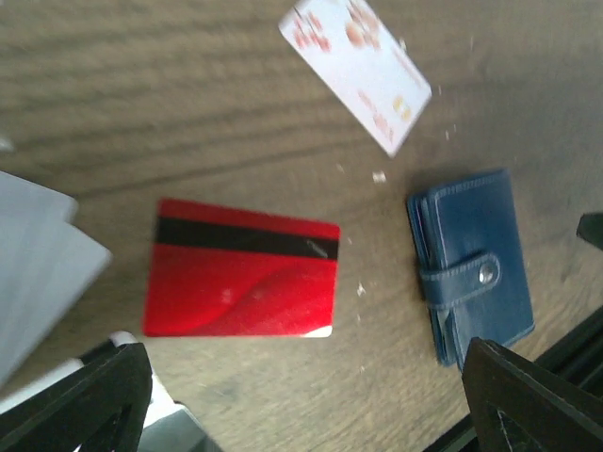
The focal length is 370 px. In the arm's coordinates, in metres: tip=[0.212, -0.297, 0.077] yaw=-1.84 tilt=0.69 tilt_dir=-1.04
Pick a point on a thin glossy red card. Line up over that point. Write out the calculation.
Thin glossy red card: pixel (236, 272)
Going straight down, the gripper lands at: (225, 319)
Error right in the image ≈ 0.004 m
Error up in the image ≈ 0.020 m
Image right, in the arm's axes = (cos(yaw), sin(yaw)) = (cos(-1.84), sin(-1.84)) = (-0.266, -0.964)
Image up, in the arm's axes = (-sin(yaw), cos(yaw)) = (0.964, -0.266)
Move = error right × image right + error up × image up = 0.004 × (-0.266, -0.964) + 0.020 × (0.964, -0.266) = (0.018, -0.009) m
New position = tip + move = (0.212, -0.297) + (0.018, -0.009) = (0.230, -0.306) m
Length of the move = √(0.018² + (-0.009)²) = 0.02012 m
Already lined up (within 0.02 m)? 0.02012 ≥ 0.02, so no
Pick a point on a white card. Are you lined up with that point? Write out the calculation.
White card: pixel (337, 35)
Going straight down, the gripper lands at: (225, 319)
Error right in the image ≈ 0.056 m
Error up in the image ≈ 0.136 m
Image right, in the arm's axes = (cos(yaw), sin(yaw)) = (cos(-1.84), sin(-1.84)) = (-0.266, -0.964)
Image up, in the arm's axes = (-sin(yaw), cos(yaw)) = (0.964, -0.266)
Move = error right × image right + error up × image up = 0.056 × (-0.266, -0.964) + 0.136 × (0.964, -0.266) = (0.116, -0.090) m
New position = tip + move = (0.212, -0.297) + (0.116, -0.090) = (0.328, -0.387) m
Length of the move = √(0.116² + (-0.090)²) = 0.147 m
Lined up (within 0.02 m)? 0.147 ≥ 0.02, so no
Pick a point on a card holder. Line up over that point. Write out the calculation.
Card holder: pixel (464, 223)
Going straight down, the gripper lands at: (225, 319)
Error right in the image ≈ 0.124 m
Error up in the image ≈ 0.042 m
Image right, in the arm's axes = (cos(yaw), sin(yaw)) = (cos(-1.84), sin(-1.84)) = (-0.266, -0.964)
Image up, in the arm's axes = (-sin(yaw), cos(yaw)) = (0.964, -0.266)
Move = error right × image right + error up × image up = 0.124 × (-0.266, -0.964) + 0.042 × (0.964, -0.266) = (0.008, -0.131) m
New position = tip + move = (0.212, -0.297) + (0.008, -0.131) = (0.220, -0.428) m
Length of the move = √(0.008² + (-0.131)²) = 0.131 m
Already lined up (within 0.02 m)? 0.131 ≥ 0.02, so no
